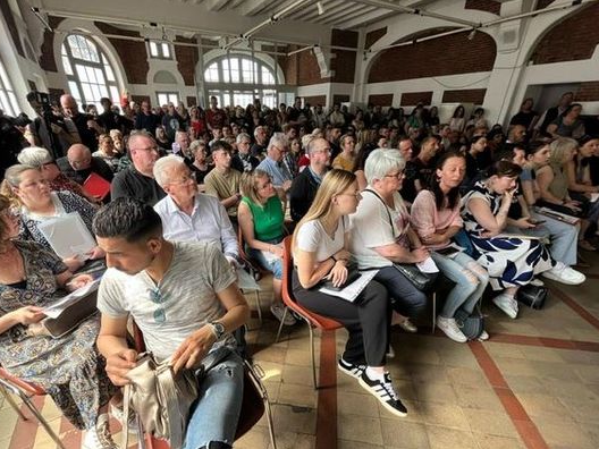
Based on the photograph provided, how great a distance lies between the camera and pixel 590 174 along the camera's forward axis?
3.91 m

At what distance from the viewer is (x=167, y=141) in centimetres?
530

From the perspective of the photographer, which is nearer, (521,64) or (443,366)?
(443,366)

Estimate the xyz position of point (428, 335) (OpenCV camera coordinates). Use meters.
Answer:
(0.99, 0.86, 2.27)

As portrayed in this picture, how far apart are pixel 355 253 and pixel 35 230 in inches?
76.7

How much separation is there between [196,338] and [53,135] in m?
4.28

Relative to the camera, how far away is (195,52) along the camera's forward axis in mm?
12234

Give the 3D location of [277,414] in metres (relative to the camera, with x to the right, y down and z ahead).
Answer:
(-0.13, 1.08, 1.62)

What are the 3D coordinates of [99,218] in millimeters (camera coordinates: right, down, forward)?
(-627, -20, 865)

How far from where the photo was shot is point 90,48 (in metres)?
10.5

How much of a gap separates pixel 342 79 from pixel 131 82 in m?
8.58

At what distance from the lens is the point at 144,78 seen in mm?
11614

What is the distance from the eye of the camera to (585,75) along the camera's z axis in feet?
19.9

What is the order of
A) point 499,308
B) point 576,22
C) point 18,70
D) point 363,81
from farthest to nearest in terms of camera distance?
point 363,81, point 576,22, point 18,70, point 499,308

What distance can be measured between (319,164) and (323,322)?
1.57 meters

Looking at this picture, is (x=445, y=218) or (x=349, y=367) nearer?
(x=349, y=367)

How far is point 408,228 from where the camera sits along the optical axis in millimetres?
2152

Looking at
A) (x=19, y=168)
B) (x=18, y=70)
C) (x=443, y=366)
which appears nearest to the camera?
(x=19, y=168)

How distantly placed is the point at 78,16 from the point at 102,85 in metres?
6.93

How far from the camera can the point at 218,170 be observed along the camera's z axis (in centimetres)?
287

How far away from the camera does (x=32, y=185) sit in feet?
5.04

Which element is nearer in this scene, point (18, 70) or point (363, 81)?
point (18, 70)

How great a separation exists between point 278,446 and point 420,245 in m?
1.54
